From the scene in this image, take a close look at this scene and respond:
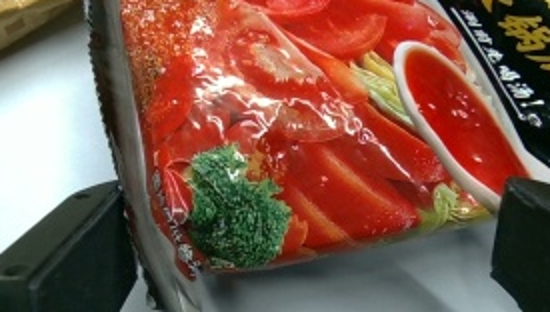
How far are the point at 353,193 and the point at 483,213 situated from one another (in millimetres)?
31

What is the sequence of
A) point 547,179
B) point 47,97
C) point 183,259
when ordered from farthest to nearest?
1. point 47,97
2. point 547,179
3. point 183,259

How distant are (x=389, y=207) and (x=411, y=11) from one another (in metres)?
0.06

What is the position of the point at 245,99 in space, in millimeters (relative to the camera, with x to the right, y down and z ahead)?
(-7, -12, 95)

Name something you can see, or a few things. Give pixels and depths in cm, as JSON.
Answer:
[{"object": "hotpot soup base packet", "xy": [333, 79], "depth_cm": 10.1}]

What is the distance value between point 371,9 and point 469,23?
0.124ft

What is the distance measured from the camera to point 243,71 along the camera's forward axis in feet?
0.32

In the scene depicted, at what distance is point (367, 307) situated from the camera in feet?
0.37

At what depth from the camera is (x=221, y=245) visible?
87 millimetres

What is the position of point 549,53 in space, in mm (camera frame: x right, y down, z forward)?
(84, -32, 133)

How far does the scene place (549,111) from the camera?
11.7 cm

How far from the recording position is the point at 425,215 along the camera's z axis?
0.310 feet

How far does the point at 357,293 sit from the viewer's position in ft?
0.38

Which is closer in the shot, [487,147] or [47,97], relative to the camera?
[487,147]

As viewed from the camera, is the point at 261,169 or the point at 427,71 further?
the point at 427,71

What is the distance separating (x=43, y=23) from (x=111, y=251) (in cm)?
10.8

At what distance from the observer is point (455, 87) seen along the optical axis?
0.368ft

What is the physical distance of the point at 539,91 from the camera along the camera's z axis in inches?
4.79
